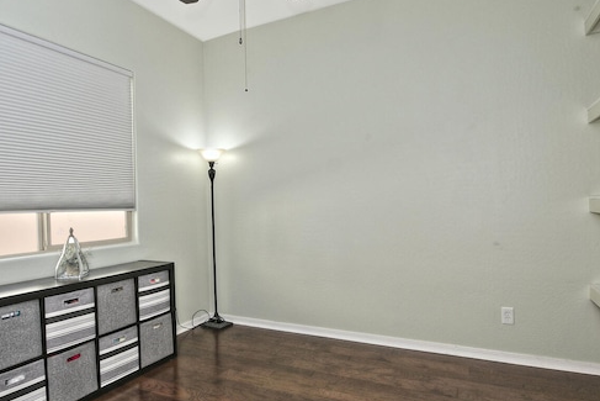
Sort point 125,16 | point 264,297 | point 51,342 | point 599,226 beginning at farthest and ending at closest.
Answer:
point 264,297 → point 125,16 → point 599,226 → point 51,342

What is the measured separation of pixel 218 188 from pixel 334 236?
133cm

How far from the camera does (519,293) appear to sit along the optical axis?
9.23ft

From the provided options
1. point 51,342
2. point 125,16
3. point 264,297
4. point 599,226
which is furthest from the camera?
point 264,297

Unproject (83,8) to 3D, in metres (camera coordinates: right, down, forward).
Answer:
(-1.57, -1.38, 2.77)

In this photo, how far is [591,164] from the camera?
2.61 meters

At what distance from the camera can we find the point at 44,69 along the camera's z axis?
98.8 inches

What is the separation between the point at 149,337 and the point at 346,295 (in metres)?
1.62

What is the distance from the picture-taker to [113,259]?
2.95m

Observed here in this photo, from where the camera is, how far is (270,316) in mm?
3681

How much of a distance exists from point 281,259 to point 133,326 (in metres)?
1.43

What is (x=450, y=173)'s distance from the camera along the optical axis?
3.00m

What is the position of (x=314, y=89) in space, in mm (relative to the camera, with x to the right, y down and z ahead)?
(125, -981, 3475)

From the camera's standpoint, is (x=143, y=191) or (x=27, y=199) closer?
(x=27, y=199)

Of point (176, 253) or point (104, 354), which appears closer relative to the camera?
point (104, 354)

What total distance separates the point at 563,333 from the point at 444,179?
1.31 m

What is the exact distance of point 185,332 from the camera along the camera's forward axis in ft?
11.7

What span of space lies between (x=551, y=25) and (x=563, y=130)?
0.71 metres

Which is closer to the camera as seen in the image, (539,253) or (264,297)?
(539,253)

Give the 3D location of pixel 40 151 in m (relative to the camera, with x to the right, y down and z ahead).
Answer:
(-1.70, -0.32, 2.47)

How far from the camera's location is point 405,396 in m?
2.36

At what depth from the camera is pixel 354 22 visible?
3.33 m

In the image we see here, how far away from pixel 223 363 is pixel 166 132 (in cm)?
205
